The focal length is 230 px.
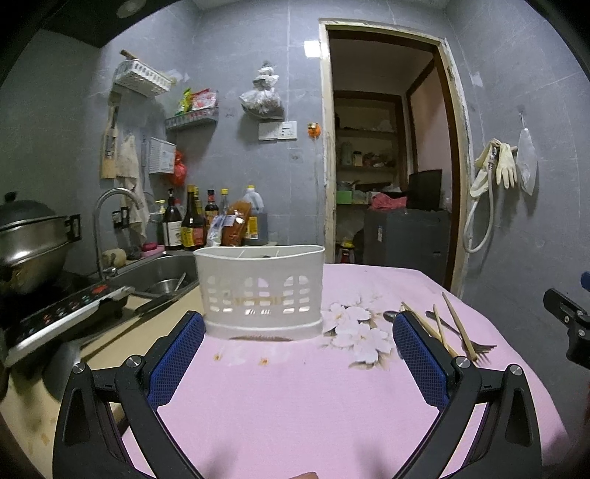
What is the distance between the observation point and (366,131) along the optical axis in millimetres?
2016

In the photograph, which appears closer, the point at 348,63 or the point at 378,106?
the point at 348,63

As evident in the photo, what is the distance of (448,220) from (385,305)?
4.075ft

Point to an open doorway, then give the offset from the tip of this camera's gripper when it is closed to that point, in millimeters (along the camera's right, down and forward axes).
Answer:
(387,147), offset (954, -1089, 1939)

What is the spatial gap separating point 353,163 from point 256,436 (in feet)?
7.563

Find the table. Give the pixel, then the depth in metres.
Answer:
(295, 405), 0.186 metres

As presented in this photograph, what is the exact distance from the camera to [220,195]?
100.6cm

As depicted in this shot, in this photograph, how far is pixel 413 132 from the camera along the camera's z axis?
176.7cm

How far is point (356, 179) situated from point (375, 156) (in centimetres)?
33.2

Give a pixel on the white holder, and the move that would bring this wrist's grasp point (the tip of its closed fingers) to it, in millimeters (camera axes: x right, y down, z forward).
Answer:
(260, 291), offset (-48, 23, 167)

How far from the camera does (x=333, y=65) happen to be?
1.742 meters

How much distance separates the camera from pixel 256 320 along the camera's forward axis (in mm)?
305

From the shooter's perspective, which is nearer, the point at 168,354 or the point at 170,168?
the point at 168,354

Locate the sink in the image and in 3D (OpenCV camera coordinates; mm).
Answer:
(162, 273), at (-527, 97, 777)

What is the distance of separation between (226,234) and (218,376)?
2.343 feet

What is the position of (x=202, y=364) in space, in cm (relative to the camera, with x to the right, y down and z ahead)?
(-12.0, 14.9, 24.4)

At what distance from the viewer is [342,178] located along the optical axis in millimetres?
2163

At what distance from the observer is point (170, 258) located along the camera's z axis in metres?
0.796

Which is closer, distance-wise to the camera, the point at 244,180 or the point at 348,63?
the point at 244,180

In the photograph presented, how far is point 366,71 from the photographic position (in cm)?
174.5

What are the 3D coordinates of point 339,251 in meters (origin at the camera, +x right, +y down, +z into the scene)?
(0.404, 0.025, 2.099)
